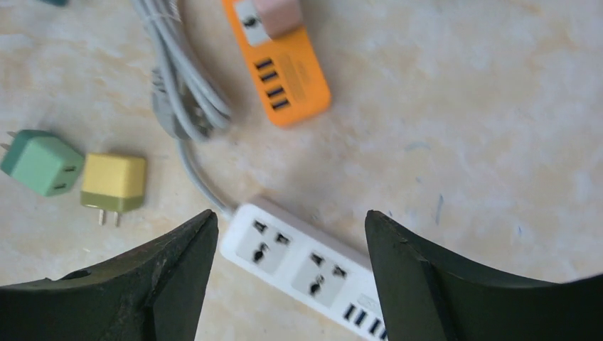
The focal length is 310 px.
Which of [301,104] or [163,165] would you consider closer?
[301,104]

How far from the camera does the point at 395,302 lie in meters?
0.106

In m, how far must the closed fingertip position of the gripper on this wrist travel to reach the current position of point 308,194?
0.109

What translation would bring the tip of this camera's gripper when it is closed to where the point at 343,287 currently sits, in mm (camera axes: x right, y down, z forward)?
(35, 66, 81)

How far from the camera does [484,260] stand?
25.0cm

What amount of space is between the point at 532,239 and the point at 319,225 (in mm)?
172

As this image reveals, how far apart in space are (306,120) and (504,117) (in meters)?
0.157

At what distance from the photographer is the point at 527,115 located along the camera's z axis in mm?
239

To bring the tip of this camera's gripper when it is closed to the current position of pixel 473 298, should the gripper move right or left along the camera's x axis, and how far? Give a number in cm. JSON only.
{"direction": "right", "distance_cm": 3.8}

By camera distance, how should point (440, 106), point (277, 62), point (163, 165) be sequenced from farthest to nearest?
point (163, 165)
point (440, 106)
point (277, 62)

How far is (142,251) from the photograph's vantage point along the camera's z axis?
9.2 centimetres

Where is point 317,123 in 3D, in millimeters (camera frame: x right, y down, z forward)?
(13, -40, 253)

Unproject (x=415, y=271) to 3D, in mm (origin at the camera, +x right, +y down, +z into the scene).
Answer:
(33, 28, 88)

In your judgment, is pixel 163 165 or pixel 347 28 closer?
pixel 347 28

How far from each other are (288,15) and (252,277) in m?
0.207

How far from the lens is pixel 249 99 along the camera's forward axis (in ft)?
0.838

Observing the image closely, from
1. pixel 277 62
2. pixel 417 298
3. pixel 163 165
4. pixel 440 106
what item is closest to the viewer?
pixel 417 298

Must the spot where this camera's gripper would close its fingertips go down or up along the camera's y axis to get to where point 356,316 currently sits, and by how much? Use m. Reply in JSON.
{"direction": "down", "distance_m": 0.088}

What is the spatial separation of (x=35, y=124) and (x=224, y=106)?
0.187 meters

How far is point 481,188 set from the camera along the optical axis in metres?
0.246

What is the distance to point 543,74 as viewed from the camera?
9.27 inches

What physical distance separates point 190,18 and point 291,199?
0.174 m

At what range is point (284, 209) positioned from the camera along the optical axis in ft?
0.853

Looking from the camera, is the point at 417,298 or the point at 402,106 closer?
the point at 417,298

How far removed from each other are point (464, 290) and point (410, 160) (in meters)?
0.196

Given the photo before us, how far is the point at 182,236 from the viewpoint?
0.105 metres

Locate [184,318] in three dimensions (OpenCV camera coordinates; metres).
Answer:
(-0.040, 0.050, 0.104)
